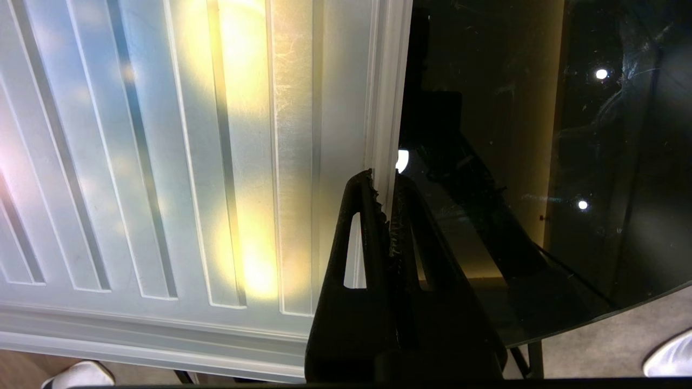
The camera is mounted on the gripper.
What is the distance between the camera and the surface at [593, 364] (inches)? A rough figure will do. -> Its depth is about 29 in.
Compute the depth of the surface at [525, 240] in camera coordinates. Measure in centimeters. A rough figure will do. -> Close to 20 cm.
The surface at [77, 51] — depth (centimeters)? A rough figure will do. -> The camera is 15 cm from the surface at [77, 51].
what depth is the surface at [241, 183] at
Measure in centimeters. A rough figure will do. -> The camera is 16 cm from the surface at [241, 183].
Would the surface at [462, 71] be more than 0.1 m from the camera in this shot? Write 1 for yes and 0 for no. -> 1
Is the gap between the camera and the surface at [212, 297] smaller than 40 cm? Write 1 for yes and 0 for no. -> 1
